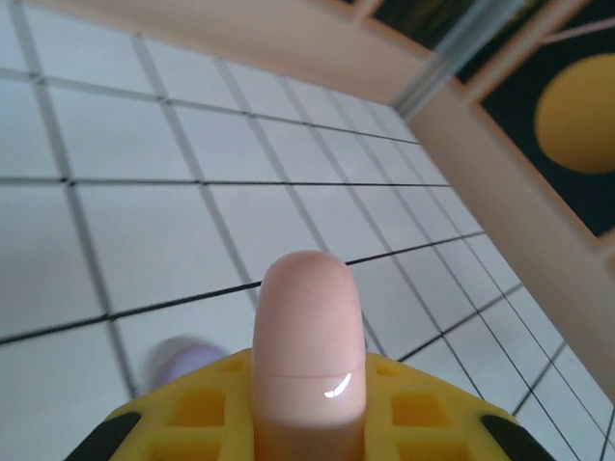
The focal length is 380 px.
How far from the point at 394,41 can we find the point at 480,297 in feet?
1.437

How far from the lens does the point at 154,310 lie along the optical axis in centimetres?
23.5

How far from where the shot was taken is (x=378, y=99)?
0.750 metres

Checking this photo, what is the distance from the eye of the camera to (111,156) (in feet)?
0.931

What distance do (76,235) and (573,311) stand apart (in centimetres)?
70.9

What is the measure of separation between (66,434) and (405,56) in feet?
2.344

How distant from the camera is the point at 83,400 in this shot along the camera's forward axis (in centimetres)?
18.6

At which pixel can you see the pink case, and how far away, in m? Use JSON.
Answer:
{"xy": [309, 317], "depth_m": 0.064}

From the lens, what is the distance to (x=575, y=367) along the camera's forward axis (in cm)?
53.5

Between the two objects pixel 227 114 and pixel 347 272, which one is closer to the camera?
pixel 347 272

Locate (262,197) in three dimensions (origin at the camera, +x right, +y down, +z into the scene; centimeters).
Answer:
(-4.2, -3.1, 35.8)

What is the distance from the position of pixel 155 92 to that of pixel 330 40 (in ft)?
1.034

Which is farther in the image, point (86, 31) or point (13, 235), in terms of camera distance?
point (86, 31)

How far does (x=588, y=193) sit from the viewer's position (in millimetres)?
602

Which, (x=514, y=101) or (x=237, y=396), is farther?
(x=514, y=101)

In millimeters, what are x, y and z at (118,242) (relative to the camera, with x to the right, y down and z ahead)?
(-123, 8, 247)

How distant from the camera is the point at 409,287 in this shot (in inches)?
16.18

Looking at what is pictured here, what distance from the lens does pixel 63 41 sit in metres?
0.326
